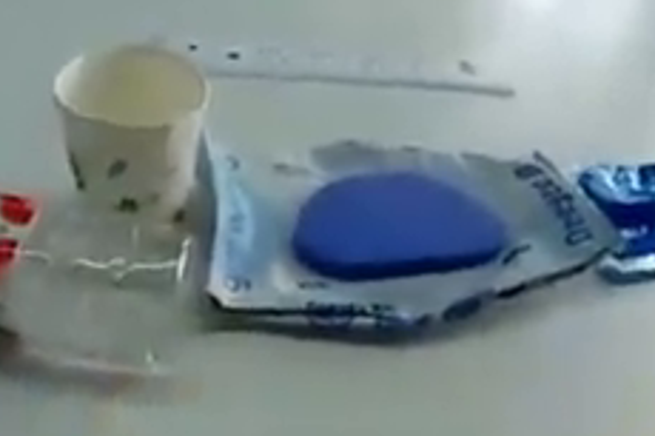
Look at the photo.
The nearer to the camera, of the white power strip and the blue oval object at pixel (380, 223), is the blue oval object.
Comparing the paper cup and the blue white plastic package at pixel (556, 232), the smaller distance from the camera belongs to the paper cup.
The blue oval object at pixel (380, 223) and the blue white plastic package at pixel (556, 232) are 4 in apart.
